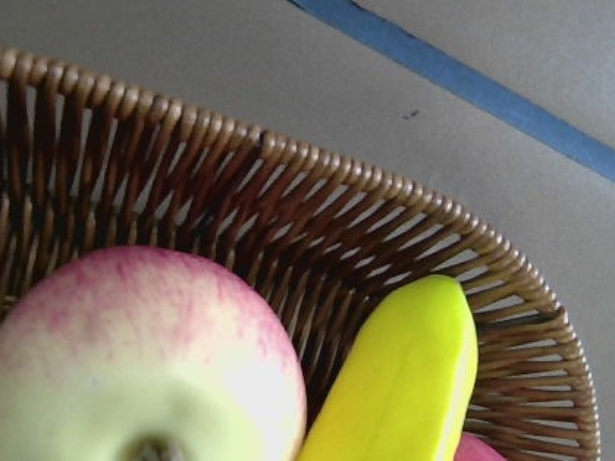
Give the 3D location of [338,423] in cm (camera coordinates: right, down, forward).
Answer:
(0.7, 4.6, 16.0)

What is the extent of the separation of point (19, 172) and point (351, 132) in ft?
0.34

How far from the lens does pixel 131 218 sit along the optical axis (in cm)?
19.1

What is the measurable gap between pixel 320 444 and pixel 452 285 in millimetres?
65

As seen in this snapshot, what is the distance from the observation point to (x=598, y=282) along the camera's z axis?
267 millimetres

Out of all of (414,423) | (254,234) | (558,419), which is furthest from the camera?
(558,419)

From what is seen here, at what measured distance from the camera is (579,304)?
0.871 ft

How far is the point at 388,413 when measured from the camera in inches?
6.23

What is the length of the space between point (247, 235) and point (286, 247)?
0.042 feet

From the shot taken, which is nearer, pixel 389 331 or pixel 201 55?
pixel 389 331

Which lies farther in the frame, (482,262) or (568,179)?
(568,179)

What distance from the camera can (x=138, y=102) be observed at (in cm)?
15.5

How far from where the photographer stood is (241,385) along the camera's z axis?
0.473ft

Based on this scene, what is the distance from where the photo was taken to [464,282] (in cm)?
20.9

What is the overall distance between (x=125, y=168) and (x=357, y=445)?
3.56 inches

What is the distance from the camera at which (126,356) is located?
13.4 centimetres

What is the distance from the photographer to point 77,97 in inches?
5.96

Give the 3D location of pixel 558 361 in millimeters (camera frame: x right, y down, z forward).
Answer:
(77, 41, 214)

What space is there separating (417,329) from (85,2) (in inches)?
5.02

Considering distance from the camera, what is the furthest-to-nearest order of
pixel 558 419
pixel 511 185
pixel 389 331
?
1. pixel 511 185
2. pixel 558 419
3. pixel 389 331

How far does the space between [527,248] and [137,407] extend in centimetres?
16.7

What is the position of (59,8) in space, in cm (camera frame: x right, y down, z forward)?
(-6.9, -6.2, 18.7)
